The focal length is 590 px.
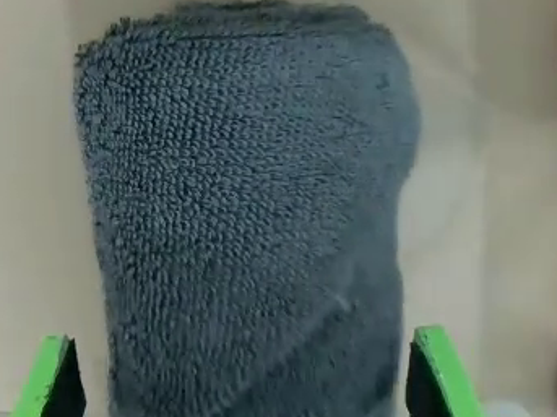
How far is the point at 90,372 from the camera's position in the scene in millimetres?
196

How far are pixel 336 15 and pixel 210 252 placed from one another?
2.28 inches

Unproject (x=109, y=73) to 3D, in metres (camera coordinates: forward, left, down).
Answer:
(0.117, 0.035, -0.028)

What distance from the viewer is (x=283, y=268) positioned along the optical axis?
0.399 ft

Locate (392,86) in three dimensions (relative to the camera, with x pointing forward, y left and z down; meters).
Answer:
(0.125, -0.025, -0.026)

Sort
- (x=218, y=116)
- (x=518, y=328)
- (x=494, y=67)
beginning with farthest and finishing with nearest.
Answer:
(x=518, y=328) > (x=494, y=67) > (x=218, y=116)

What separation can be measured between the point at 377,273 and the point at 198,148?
5.1 centimetres

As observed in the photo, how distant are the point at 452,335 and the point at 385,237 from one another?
0.113 m

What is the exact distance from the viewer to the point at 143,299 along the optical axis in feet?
0.409

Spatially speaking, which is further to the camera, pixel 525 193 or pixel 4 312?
pixel 525 193

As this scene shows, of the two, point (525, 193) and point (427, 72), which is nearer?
point (427, 72)

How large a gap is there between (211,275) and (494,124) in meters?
0.134

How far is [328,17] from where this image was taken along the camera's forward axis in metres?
0.122

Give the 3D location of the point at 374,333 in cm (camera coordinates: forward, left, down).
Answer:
(13.8, -2.3, 3.0)

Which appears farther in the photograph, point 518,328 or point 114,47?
point 518,328

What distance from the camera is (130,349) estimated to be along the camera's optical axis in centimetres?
12.8

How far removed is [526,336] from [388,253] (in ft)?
0.458

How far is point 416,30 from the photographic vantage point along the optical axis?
18.9 centimetres

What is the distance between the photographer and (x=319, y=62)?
0.376ft

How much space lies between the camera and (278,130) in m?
0.115

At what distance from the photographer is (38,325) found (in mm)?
187

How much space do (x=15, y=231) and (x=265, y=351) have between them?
9.8 cm

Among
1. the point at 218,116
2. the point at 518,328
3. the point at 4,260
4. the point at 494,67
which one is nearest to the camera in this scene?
the point at 218,116
